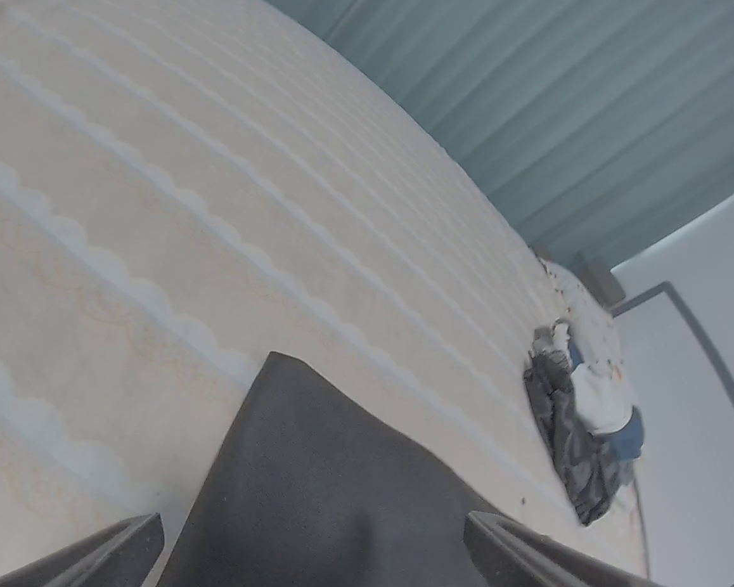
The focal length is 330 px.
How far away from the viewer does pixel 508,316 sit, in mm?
540 millimeters
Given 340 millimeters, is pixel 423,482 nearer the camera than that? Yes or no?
Yes
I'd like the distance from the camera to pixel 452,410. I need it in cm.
27.0 centimeters
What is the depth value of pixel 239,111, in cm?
30.6 centimeters
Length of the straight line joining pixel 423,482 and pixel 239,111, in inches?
14.3 inches
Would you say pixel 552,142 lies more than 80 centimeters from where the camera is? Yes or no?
Yes
